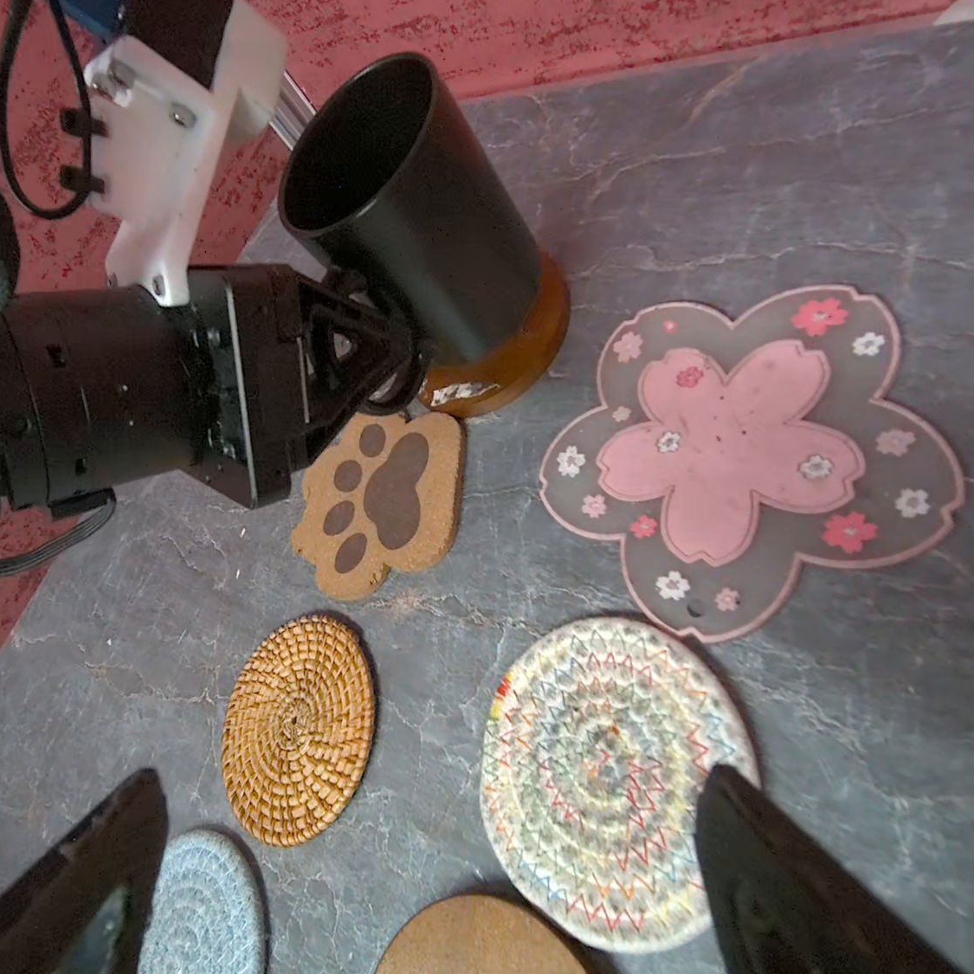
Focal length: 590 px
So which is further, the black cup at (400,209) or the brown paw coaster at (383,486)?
My answer is the brown paw coaster.
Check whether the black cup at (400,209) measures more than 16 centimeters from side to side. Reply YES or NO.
NO
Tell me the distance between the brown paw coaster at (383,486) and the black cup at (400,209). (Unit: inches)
Estimated: 6.5 inches.
